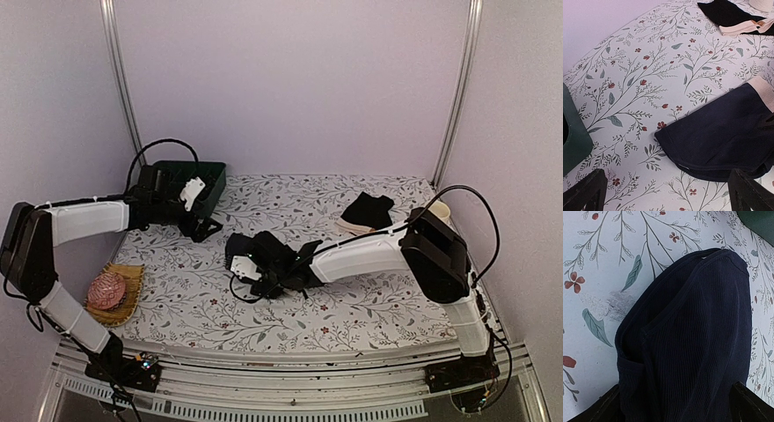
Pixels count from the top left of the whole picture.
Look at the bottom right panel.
the bunched fabric at (697, 334) lateral side vs the fingertips ... right
the bunched fabric at (697, 334) approach depth from fingertips (centimetres) ... 3.6
